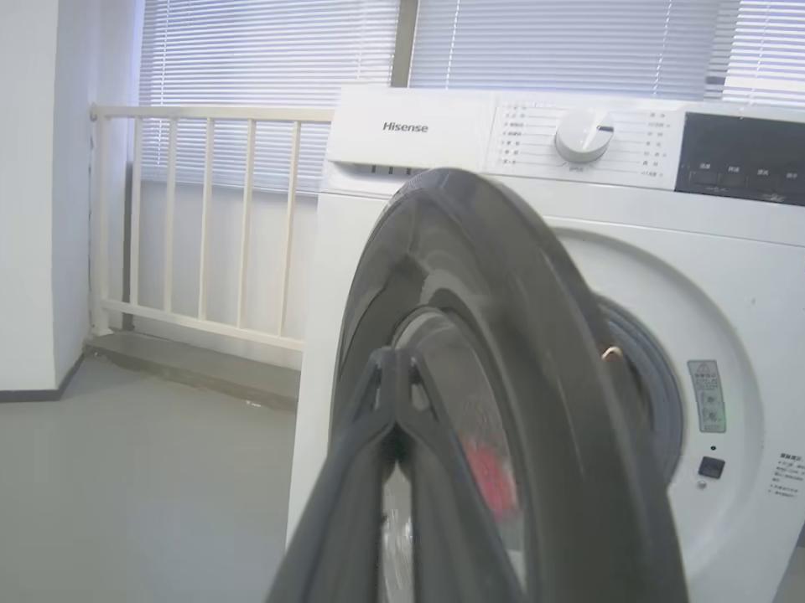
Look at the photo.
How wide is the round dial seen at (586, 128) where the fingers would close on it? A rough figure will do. approximately 5 centimeters
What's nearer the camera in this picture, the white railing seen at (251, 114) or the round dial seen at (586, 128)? the round dial
